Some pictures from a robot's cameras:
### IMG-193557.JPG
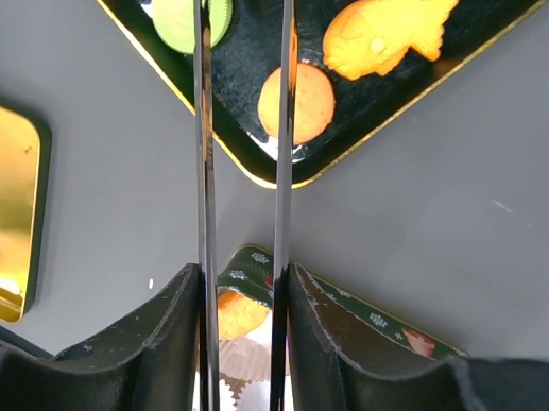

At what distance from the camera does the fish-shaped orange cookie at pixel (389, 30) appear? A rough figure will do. Roughly 20cm.
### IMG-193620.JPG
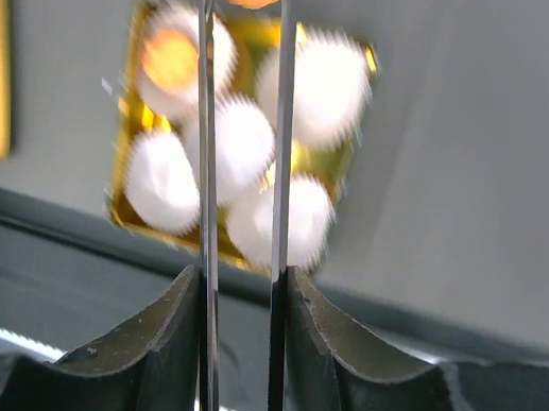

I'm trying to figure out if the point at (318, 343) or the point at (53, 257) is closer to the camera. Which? The point at (318, 343), I think.
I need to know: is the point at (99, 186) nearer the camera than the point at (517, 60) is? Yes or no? No
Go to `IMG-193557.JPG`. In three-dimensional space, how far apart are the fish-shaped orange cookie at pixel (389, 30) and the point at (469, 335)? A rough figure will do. roughly 19cm
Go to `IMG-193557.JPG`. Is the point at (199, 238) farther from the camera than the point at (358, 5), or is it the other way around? The point at (199, 238) lies farther out.
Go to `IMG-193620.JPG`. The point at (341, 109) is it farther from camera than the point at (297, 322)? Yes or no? Yes
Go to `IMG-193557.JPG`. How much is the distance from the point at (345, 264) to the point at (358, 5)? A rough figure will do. 15cm or so.
